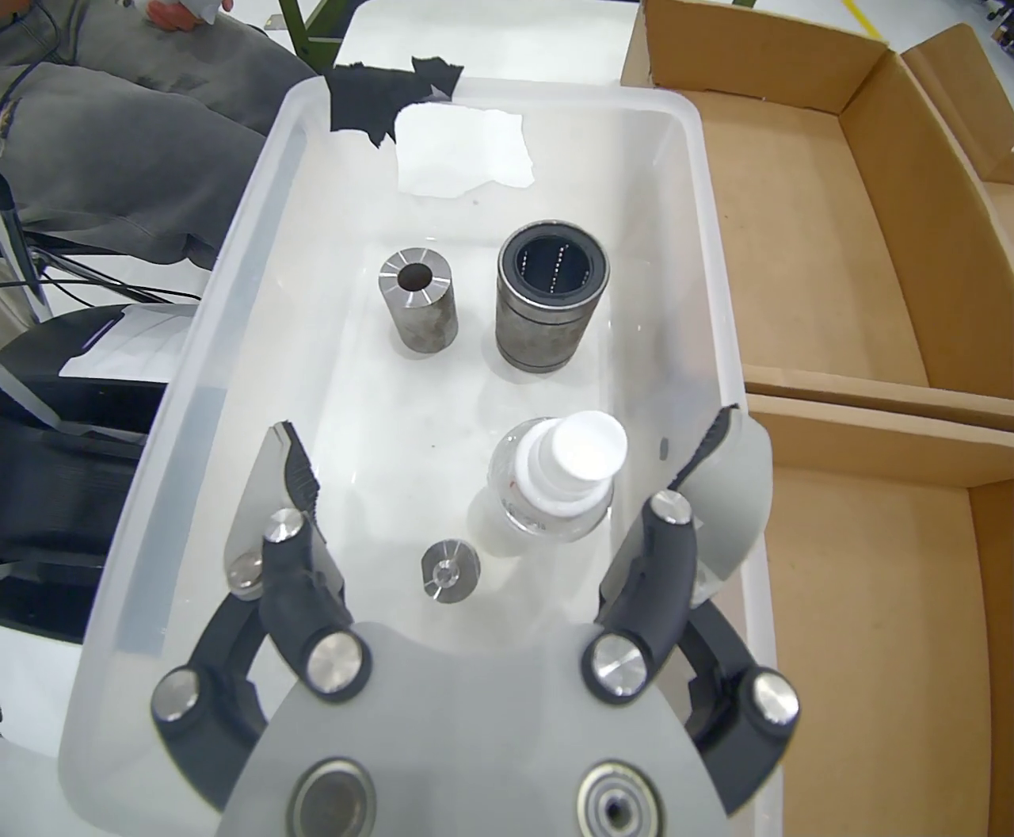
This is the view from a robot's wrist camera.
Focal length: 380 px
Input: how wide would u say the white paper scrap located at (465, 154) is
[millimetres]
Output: roughly 45mm
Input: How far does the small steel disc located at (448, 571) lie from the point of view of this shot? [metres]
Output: Approximately 0.156m.
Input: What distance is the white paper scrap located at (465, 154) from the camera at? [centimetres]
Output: Somewhere near 20.5cm.
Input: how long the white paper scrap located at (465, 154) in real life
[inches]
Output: Approximately 2.9in.
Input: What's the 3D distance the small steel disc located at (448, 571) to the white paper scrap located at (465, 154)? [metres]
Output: My estimate is 0.213m.
